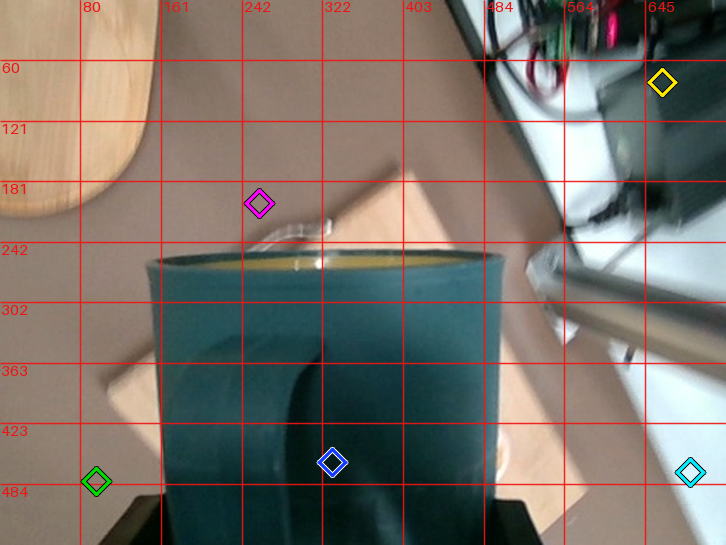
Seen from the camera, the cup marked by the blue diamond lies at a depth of 115 millimeters.
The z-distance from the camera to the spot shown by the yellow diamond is 470 millimeters.
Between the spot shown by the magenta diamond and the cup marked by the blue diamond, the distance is 326 millimeters.
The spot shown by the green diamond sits 417 millimeters from the camera.
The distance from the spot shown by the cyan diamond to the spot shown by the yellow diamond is 407 millimeters.
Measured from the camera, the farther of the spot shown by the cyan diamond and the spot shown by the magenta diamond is the spot shown by the cyan diamond.
